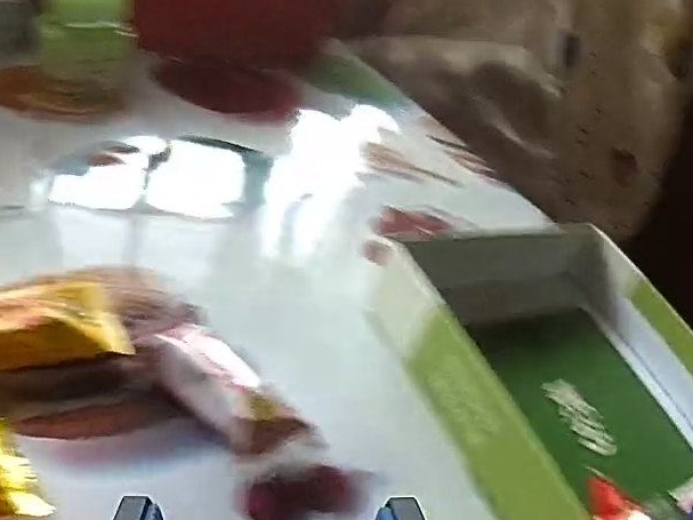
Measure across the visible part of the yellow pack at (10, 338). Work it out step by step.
Actual size ≈ 3.0 cm
Edges: (6, 287), (13, 373)
Size in the image = √((13 - 6)² + (373 - 287)²) = 86 px
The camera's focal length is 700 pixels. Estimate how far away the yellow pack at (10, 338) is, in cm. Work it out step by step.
Depth = focal length · actual size / size in the image = 700 · 3.0 / 86 = 24.4 cm
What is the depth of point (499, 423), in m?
0.238
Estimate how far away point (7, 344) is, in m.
0.227
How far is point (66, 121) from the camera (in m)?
0.359
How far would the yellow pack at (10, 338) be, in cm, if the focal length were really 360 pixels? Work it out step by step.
Depth = focal length · actual size / size in the image = 360 · 3.0 / 86 = 12.6 cm
